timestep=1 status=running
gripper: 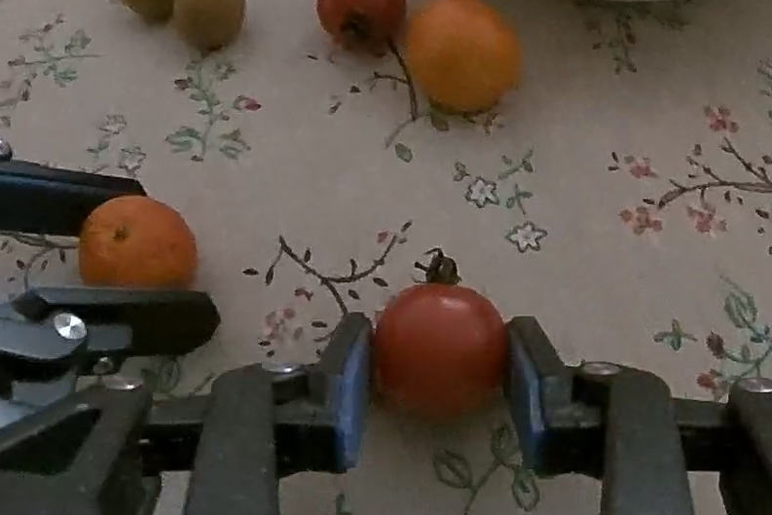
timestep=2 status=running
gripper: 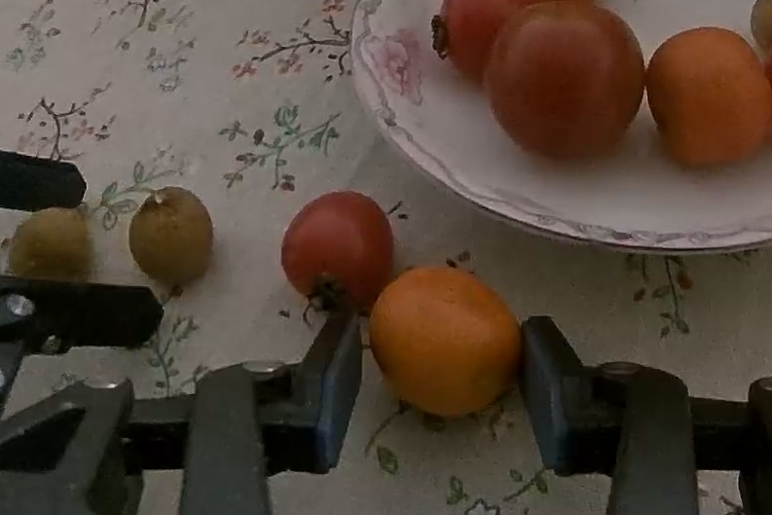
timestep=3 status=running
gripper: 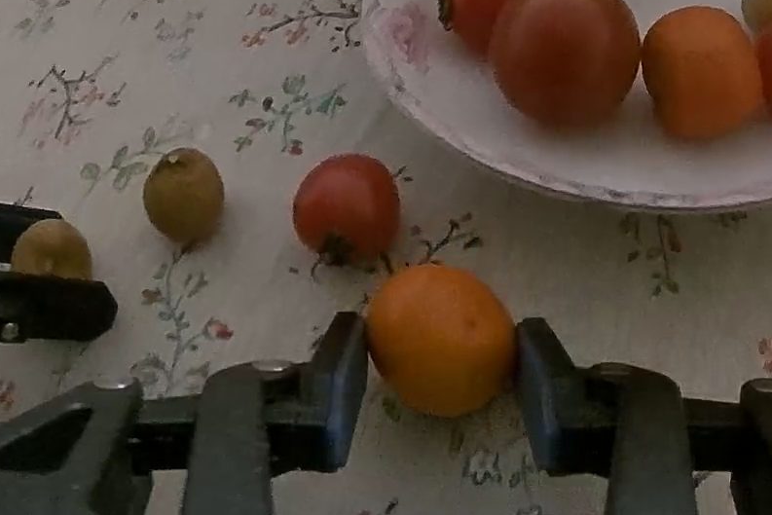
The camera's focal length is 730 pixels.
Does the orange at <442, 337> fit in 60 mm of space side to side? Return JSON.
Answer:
{"answer": true}
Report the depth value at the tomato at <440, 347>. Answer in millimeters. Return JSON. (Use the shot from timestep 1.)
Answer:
{"answer_mm": 134}
